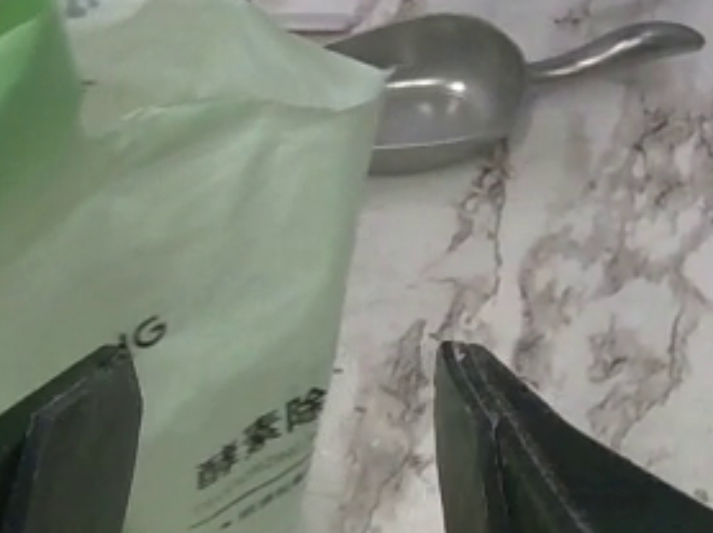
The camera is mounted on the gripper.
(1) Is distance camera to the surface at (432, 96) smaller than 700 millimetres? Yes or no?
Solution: yes
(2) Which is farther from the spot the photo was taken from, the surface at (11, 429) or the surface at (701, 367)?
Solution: the surface at (701, 367)
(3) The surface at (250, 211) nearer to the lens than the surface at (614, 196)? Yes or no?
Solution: yes
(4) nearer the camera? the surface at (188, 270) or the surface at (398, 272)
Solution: the surface at (188, 270)
